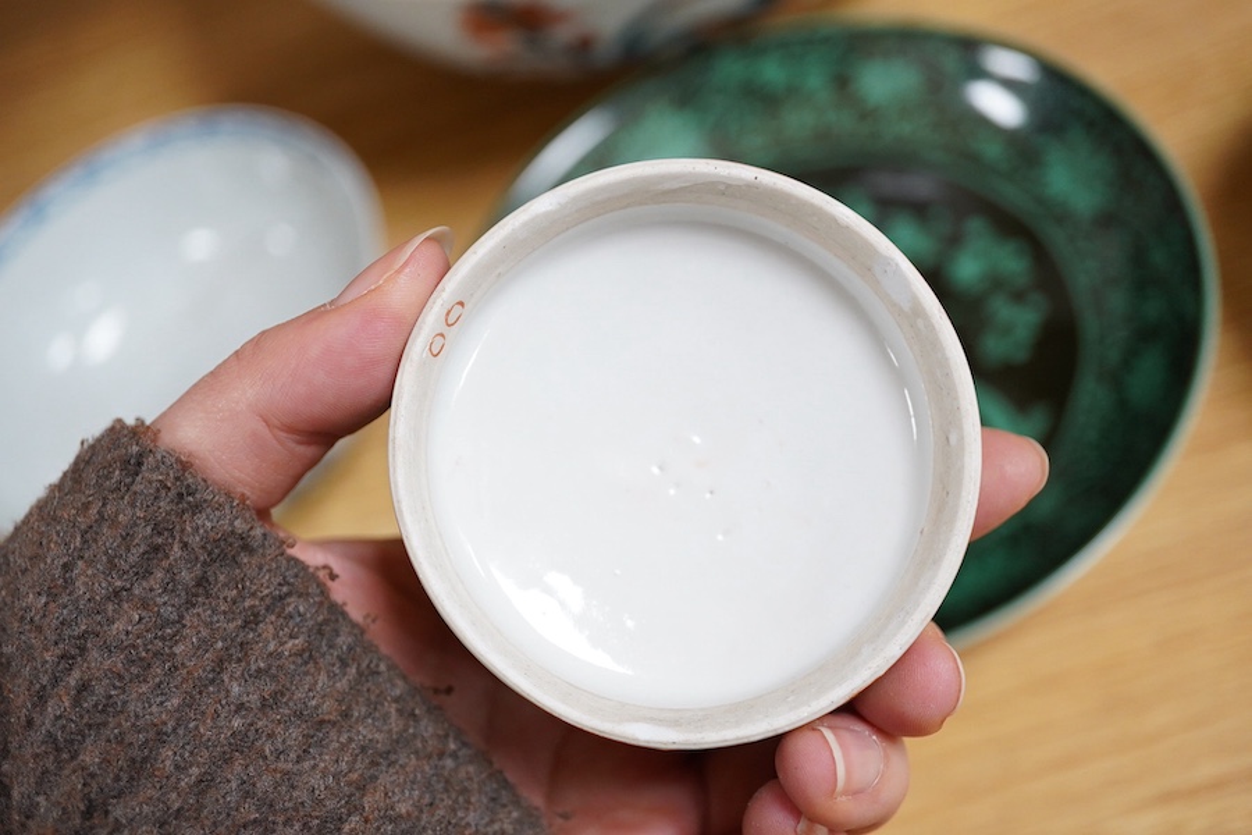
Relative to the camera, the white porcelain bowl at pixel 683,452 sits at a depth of twenty-two centimetres.
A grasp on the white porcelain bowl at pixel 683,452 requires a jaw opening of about nine centimetres.
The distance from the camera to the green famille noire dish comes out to twenty-eight centimetres.
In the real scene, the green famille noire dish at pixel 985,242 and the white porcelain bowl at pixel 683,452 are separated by nine centimetres, point to point.
